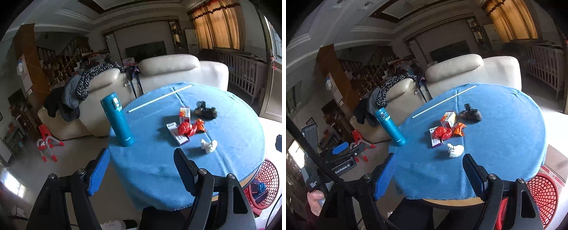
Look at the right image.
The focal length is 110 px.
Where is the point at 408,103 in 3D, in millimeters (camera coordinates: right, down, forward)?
(-211, -219, 1095)

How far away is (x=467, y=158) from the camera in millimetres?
101

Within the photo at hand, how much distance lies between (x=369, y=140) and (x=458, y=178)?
213.8 cm

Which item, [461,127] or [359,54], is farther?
[359,54]

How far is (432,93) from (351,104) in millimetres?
1938

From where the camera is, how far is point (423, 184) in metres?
0.327

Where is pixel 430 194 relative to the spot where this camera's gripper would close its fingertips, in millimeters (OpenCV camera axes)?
(5, 179, 159)

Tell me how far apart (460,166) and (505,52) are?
4.354m

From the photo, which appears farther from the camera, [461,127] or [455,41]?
[455,41]

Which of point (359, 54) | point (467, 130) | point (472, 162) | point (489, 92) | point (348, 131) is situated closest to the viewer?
point (472, 162)

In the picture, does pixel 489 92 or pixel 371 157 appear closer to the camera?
pixel 489 92

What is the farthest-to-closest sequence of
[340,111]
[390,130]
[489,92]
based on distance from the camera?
1. [340,111]
2. [489,92]
3. [390,130]

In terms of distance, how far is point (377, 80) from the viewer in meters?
3.028

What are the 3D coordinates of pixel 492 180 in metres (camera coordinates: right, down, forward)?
(0.049, 0.043, 0.065)

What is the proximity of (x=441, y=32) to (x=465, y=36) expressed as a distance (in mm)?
1019

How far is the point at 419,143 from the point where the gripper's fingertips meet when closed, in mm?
399

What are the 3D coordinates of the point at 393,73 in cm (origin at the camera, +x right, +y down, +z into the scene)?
(-106.9, -156.3, 291.9)

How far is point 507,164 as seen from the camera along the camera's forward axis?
247 millimetres

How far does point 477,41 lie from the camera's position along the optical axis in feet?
10.412

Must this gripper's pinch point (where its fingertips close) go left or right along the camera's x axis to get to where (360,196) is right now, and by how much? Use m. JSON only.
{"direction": "left", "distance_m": 0.049}

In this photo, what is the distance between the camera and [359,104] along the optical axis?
4.375 ft

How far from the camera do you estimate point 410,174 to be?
0.385 meters

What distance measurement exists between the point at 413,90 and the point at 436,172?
86.2cm

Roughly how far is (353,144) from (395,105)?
1489mm

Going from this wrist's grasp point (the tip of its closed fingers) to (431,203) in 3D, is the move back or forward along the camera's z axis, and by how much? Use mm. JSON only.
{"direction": "forward", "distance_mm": 132}

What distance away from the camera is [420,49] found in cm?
396.8

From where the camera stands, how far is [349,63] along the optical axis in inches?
135.56
